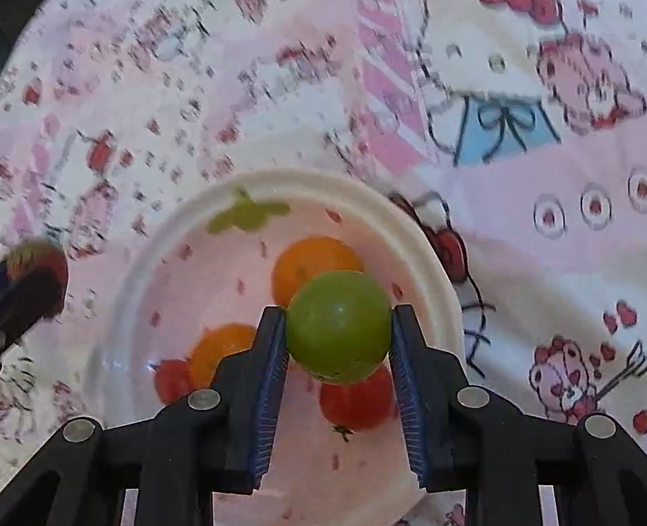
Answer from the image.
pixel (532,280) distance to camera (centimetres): 15
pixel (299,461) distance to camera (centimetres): 19
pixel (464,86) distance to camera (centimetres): 19
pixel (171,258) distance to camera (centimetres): 24
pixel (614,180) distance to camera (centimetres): 15
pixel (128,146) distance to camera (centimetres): 29
